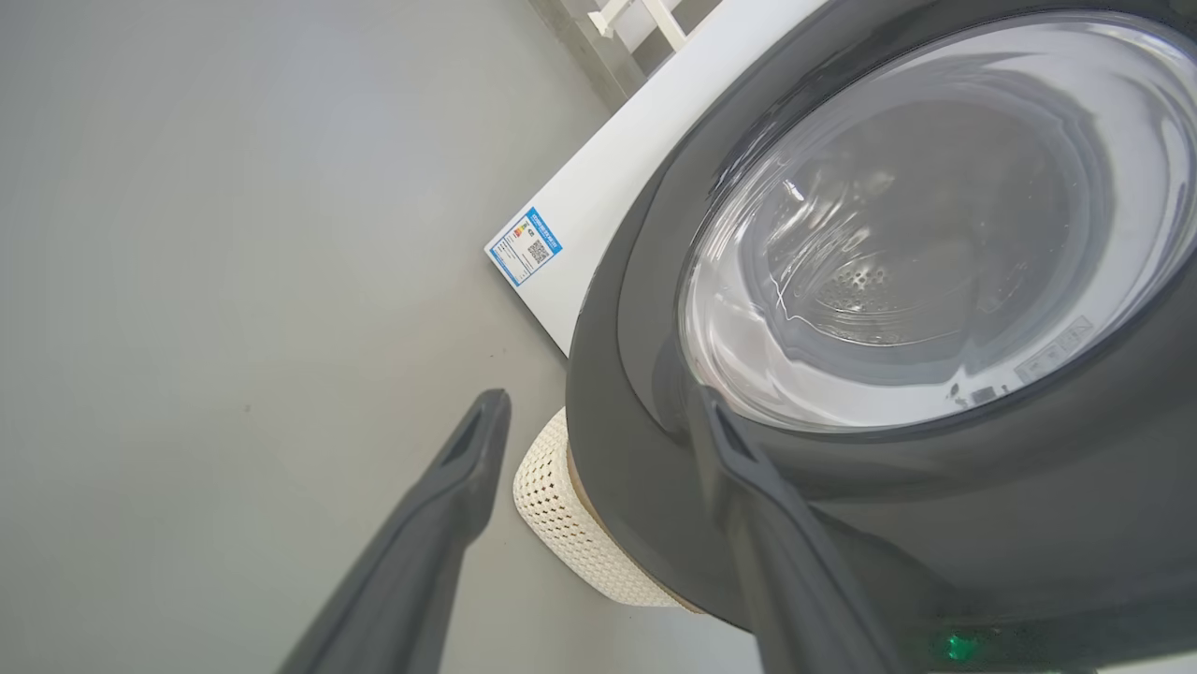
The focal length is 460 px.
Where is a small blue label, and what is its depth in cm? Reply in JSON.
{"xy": [526, 249], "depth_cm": 62.7}
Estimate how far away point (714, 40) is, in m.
0.424
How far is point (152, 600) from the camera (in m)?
0.306
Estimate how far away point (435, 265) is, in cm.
58.3
